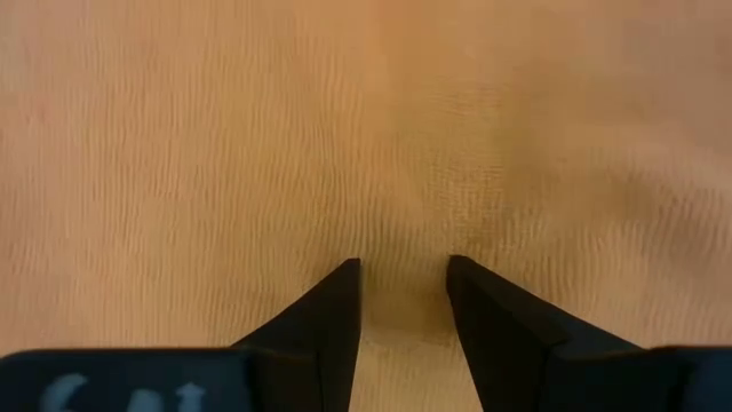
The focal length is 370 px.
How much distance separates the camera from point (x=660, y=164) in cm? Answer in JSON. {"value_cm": 10}
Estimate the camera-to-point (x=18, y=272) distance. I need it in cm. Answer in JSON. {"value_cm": 13}
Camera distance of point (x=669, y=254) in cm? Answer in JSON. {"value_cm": 10}
